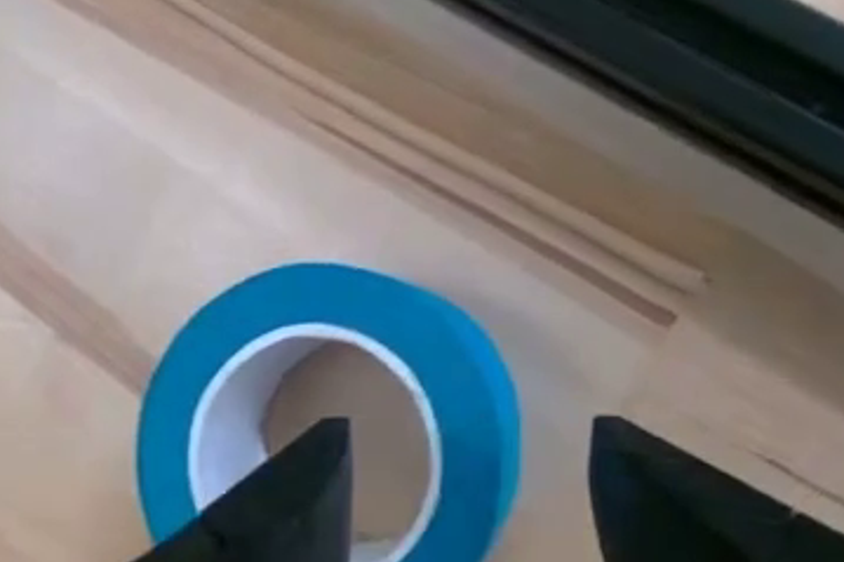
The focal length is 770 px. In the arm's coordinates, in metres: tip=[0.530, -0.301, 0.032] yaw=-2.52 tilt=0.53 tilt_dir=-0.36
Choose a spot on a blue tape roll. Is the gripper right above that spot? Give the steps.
Blue tape roll: pixel (471, 433)
Spot straight below the gripper: (491, 442)
Gap right in the picture ≈ -0.003 m
Gap up in the picture ≈ 0.001 m
Picture right, in the arm's axes = (cos(yaw), sin(yaw)) = (cos(-2.52), sin(-2.52)) = (-0.813, -0.582)
Picture up, in the arm's axes = (-sin(yaw), cos(yaw)) = (0.582, -0.813)
Move = gap right × picture right + gap up × picture up = -0.003 × (-0.813, -0.582) + 0.001 × (0.582, -0.813) = (0.003, 0.001) m
New position = tip + move = (0.530, -0.301) + (0.003, 0.001) = (0.533, -0.300) m
Length of the move = √(0.003² + 0.001²) = 0.003 m
Lined up (within 0.02 m)? 0.003 < 0.02, so yes
